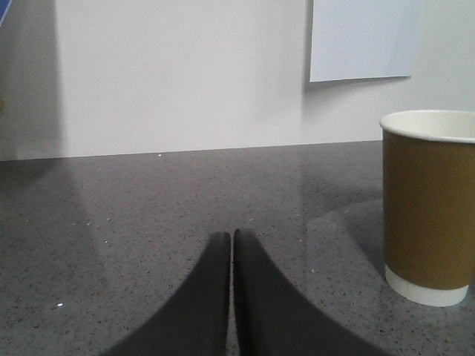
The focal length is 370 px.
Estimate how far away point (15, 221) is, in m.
0.421
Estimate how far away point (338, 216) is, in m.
0.400
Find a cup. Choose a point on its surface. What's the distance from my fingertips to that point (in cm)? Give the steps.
Where the fingertips would meet: at (231, 254), depth ≈ 12.0 cm
Cup: at (427, 215), depth ≈ 24.3 cm
Forward = object depth - fingertip depth = 24.3 - 12.0 = 12.3 cm
Right of the fingertips ≈ 12.9 cm
Down from the fingertips ≈ 0.4 cm
Straight-line distance = √(forward² + right² + down²) = √(12.3² + 12.9² + 0.4²) = 17.8 cm
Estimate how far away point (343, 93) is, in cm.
64.5
